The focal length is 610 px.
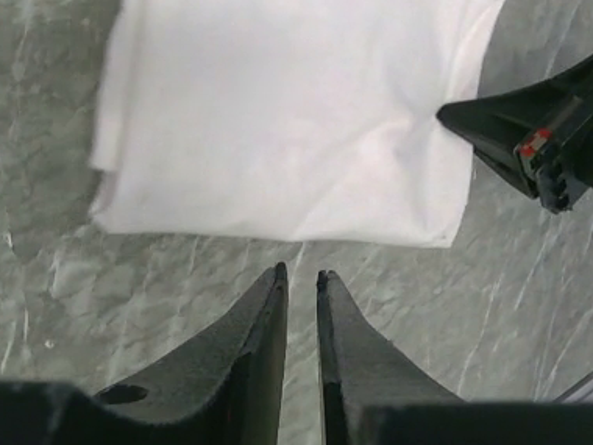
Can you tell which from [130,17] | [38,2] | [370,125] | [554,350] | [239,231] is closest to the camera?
[38,2]

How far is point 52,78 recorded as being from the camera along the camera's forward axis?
27.4cm

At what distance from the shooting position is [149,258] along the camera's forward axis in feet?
1.055

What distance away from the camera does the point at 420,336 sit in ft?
1.571

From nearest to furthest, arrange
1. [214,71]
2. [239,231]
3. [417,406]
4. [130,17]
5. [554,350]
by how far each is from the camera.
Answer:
[417,406] < [130,17] < [214,71] < [239,231] < [554,350]

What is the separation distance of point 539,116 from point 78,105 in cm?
26.7

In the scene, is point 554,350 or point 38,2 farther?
point 554,350

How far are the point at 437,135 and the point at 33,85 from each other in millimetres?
256

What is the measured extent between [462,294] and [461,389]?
9.3 centimetres

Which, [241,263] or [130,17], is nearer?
[130,17]

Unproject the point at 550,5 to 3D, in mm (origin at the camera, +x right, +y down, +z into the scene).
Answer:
(212, -181, 495)

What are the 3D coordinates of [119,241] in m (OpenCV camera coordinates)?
(-0.088, 0.009, 0.310)

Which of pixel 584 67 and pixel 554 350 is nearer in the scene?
pixel 584 67

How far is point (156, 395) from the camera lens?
0.075 m

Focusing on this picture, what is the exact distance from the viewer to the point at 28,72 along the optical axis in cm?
26.8

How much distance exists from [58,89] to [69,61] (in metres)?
0.014

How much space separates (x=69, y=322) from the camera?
303mm

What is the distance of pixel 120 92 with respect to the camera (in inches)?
11.56

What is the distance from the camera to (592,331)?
0.678m

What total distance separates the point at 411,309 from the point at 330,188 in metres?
0.148

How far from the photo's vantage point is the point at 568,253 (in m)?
0.603

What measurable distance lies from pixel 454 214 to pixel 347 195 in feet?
0.333

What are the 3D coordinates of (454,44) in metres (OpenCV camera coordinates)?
(0.108, -0.121, 0.408)
